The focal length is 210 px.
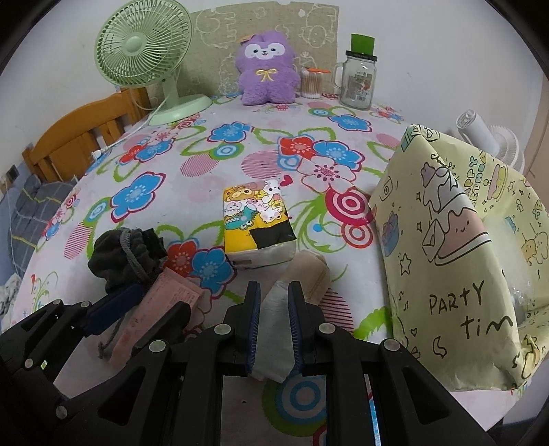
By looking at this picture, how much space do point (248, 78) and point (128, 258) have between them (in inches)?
17.29

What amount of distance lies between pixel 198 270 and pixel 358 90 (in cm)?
47.5

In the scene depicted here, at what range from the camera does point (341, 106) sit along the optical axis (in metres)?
0.407

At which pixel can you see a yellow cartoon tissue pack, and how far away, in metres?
[256, 220], 0.161 metres

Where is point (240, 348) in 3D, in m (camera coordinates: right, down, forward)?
(-0.013, 0.043, 0.072)

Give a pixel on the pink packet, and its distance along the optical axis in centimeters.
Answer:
(157, 308), 13.3 centimeters

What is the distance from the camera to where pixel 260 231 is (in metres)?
0.155

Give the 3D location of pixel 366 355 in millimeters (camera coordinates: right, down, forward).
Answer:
(36, 46, 66)

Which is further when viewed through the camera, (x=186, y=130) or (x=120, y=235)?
(x=186, y=130)

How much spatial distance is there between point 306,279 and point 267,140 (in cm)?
22.9

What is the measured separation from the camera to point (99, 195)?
9.54 inches

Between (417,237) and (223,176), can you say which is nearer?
(417,237)

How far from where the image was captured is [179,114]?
1.289 ft

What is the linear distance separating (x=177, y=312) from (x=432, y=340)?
0.470 ft

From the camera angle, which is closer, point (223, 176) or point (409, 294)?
point (409, 294)

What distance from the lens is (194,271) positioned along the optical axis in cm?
16.3

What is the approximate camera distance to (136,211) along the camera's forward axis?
21.1 centimetres

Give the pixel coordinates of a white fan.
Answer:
(487, 134)

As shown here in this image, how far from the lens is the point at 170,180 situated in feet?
0.797

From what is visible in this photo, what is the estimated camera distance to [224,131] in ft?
1.055
